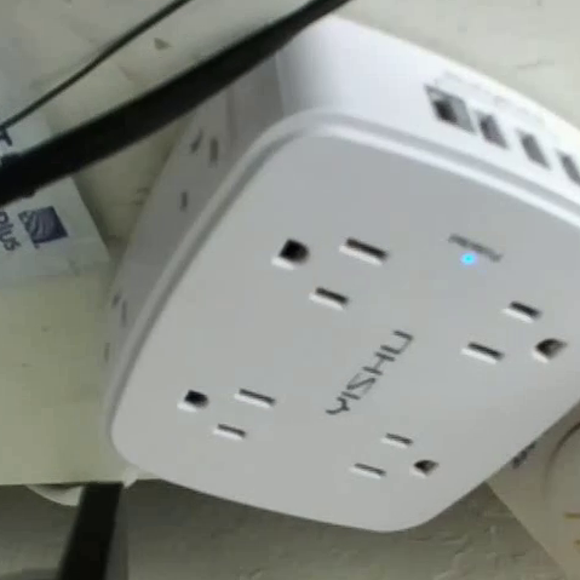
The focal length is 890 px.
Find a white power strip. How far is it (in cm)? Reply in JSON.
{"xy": [397, 276], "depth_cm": 17.0}
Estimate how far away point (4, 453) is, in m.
0.273
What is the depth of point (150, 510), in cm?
32.4
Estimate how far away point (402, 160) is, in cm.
15.1
